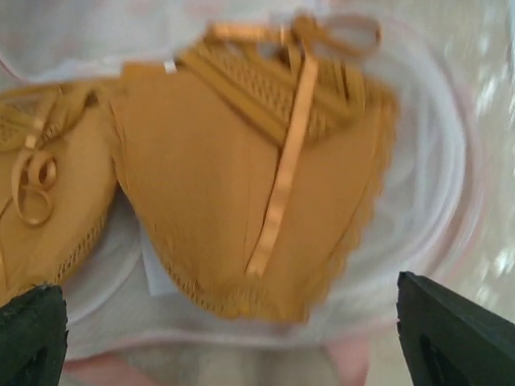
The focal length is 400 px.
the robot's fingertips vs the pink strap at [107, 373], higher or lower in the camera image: higher
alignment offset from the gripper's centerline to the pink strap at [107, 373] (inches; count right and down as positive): [-2.7, 5.2]
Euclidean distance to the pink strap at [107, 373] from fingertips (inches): 6.6
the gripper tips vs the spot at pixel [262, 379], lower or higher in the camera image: higher
